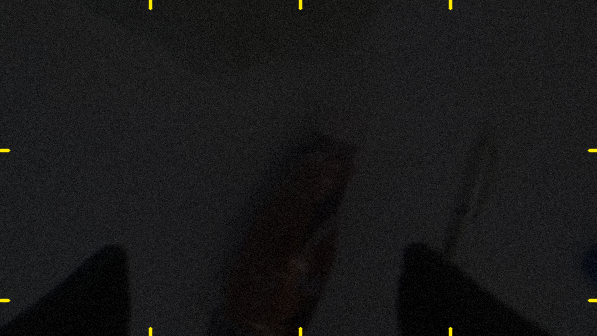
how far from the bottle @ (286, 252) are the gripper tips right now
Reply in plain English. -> Distance is 18.2 cm.
